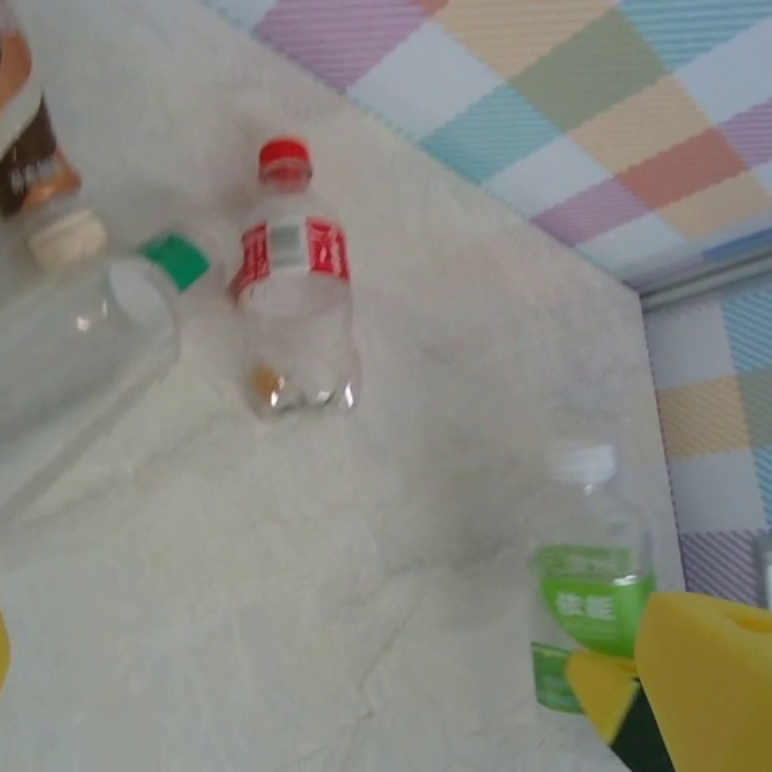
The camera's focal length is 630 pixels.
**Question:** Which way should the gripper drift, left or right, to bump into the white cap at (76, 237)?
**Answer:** Left.

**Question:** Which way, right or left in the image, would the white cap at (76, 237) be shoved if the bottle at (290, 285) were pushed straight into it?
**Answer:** Left.

